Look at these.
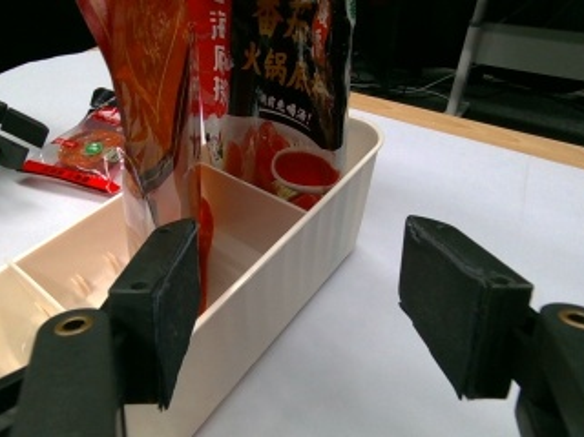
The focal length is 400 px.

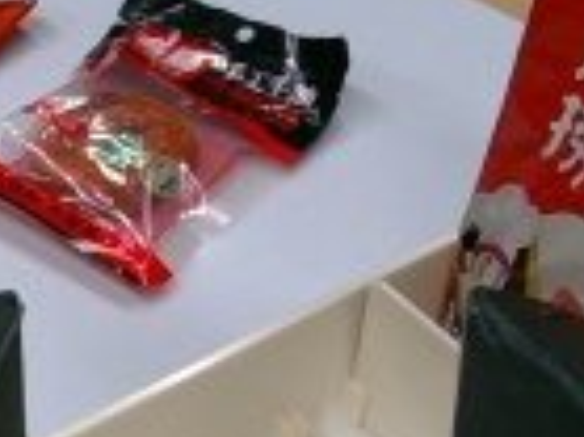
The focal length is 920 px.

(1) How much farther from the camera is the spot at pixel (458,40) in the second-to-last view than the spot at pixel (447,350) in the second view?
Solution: 1665 millimeters.
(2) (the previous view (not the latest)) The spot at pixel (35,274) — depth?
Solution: ~230 millimeters.
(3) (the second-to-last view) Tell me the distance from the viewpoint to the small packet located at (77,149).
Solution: ~366 millimeters.
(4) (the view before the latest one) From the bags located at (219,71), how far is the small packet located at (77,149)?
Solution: ~191 millimeters.
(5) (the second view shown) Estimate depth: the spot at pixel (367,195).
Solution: ~362 millimeters.
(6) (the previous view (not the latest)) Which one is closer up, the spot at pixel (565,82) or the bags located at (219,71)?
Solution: The bags located at (219,71).
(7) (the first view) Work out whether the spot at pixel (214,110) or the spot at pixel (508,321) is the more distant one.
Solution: The spot at pixel (214,110).
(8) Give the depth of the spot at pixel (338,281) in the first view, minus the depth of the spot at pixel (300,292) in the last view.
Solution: -45 millimeters.
